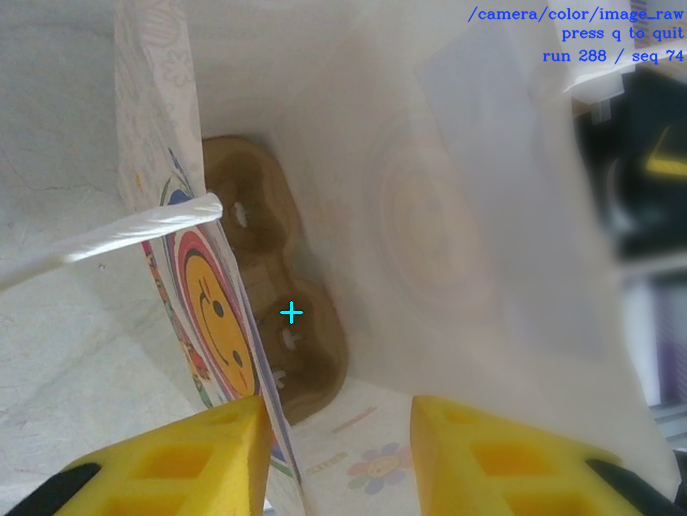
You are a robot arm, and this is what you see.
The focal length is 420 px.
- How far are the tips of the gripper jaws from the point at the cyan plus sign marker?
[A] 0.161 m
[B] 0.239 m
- B
